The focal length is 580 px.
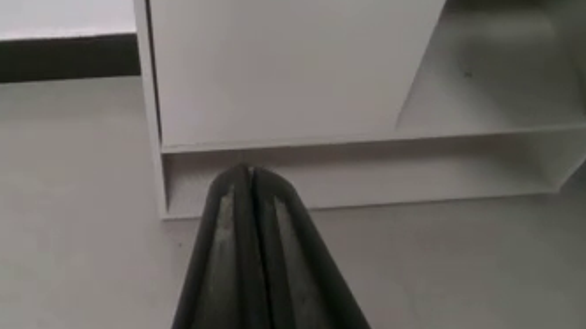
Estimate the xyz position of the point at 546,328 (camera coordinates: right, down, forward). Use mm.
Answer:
(224, 148, 544)

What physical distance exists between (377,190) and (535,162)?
16.9 centimetres

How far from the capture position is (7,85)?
2.021 ft

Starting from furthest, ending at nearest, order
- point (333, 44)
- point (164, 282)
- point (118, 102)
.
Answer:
point (118, 102), point (164, 282), point (333, 44)

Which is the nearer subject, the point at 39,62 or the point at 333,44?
the point at 333,44

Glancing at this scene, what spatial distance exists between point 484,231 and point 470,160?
0.241 feet

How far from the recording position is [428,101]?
53.0cm

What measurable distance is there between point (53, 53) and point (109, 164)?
0.465ft

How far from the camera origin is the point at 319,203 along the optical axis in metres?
0.57

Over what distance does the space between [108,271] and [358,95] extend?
0.881 feet

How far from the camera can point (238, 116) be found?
1.466 ft

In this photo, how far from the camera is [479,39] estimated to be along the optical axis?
580 millimetres

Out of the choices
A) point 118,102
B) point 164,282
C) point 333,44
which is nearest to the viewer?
point 333,44

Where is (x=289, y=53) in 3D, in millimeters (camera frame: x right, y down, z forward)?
(-5, -76, 410)

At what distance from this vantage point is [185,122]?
0.44 metres

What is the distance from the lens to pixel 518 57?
0.57m

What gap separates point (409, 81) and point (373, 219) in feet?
0.57

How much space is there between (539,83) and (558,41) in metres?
0.06

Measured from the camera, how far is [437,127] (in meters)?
0.52

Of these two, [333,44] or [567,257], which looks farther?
[567,257]

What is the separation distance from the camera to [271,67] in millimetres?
416

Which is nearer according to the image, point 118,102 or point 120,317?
point 120,317

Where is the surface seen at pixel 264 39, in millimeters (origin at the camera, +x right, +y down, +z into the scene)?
(-21, -83, 395)
